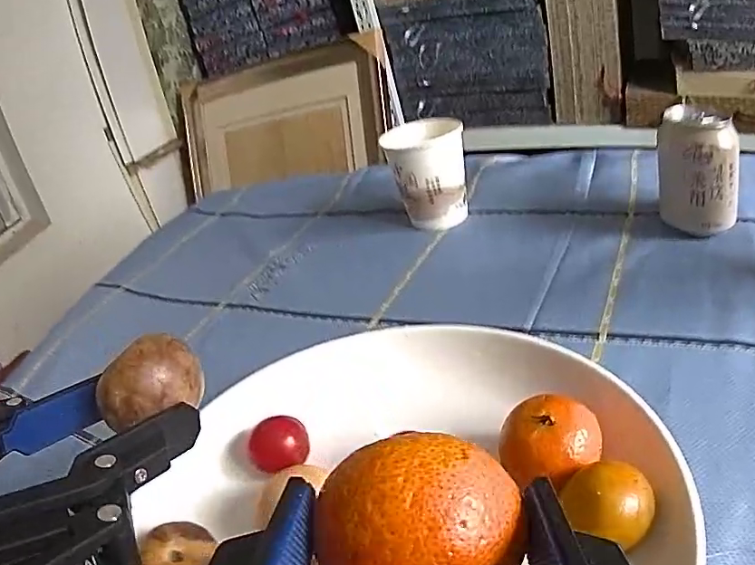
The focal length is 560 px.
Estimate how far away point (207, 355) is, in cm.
40.4
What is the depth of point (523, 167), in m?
0.533
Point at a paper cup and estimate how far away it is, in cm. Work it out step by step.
Position in the image: (425, 151)
Endpoints: (395, 177), (464, 171)
Size in the image = √((464 - 395)² + (177 - 171)²) = 69 px
Actual size ≈ 5.8 cm
Distance from the camera = focal length · actual size / size in the image = 560 · 5.8 / 69 = 47.1 cm
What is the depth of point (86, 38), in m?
1.132
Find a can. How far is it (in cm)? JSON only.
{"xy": [697, 139], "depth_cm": 34.1}
